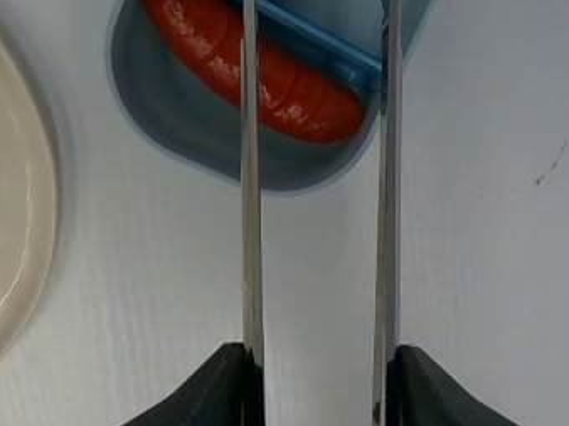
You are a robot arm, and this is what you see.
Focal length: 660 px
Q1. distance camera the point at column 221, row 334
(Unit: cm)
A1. 30.2

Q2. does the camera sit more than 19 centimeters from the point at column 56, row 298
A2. Yes

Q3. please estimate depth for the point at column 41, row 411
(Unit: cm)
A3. 30.2

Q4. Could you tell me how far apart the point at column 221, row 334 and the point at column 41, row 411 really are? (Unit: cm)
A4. 9.0

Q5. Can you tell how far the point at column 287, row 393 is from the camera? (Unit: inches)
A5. 12.2

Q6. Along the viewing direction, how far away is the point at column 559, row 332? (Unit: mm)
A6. 317

